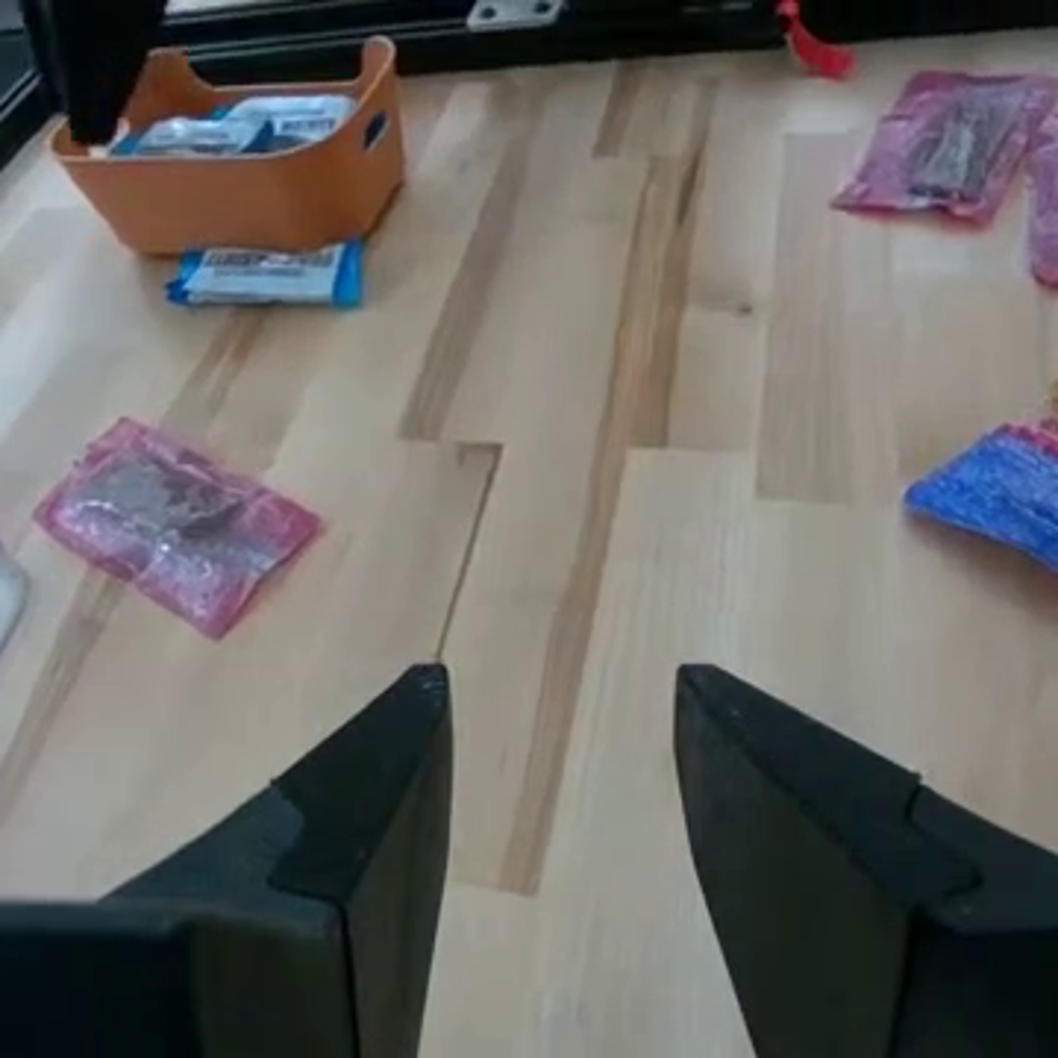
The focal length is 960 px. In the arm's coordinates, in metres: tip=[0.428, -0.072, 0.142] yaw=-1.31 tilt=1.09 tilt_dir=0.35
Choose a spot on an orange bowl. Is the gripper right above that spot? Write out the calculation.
Orange bowl: at (236, 177)
Spot straight below the gripper: (622, 1041)
Gap right in the image ≈ -0.129 m
Gap up in the image ≈ 0.322 m
Image right, in the arm's axes = (cos(yaw), sin(yaw)) = (cos(-1.31), sin(-1.31)) = (0.258, -0.966)
Image up, in the arm's axes = (-sin(yaw), cos(yaw)) = (0.966, 0.258)
Move = gap right × image right + gap up × image up = -0.129 × (0.258, -0.966) + 0.322 × (0.966, 0.258) = (0.278, 0.208) m
Goal = tip + move = (0.428, -0.072) + (0.278, 0.208) = (0.706, 0.136) m
Length of the move = √(0.278² + 0.208²) = 0.347 m
Lined up (within 0.02 m)? 0.347 ≥ 0.02, so no
